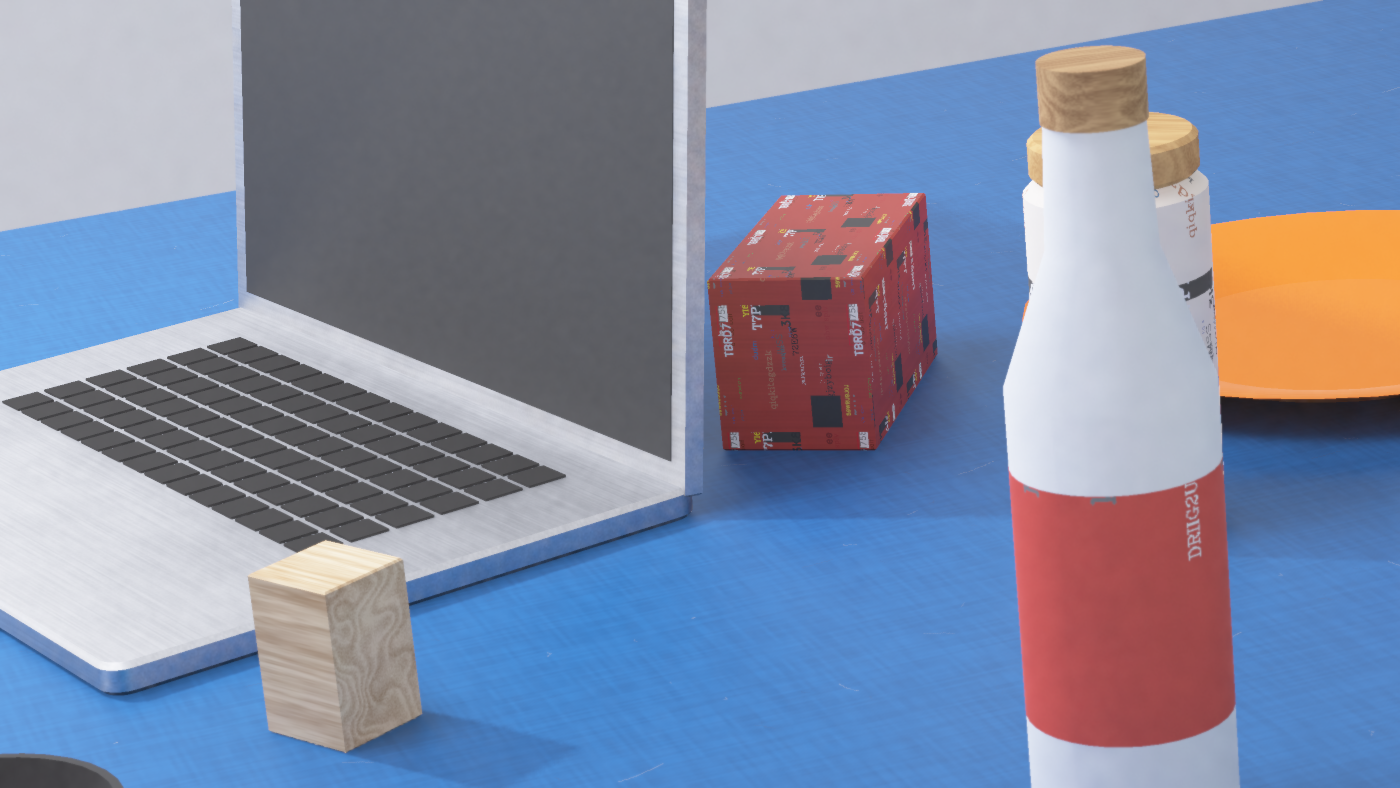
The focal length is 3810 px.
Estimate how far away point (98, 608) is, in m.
1.332
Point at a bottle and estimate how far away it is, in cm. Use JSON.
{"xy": [1116, 465], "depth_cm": 104.3}
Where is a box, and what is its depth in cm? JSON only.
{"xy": [823, 322], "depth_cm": 144.1}
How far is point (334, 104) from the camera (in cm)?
158.0
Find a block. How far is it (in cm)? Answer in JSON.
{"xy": [335, 645], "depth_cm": 120.9}
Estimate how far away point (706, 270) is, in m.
1.708
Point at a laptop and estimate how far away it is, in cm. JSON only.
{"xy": [387, 332], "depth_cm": 156.7}
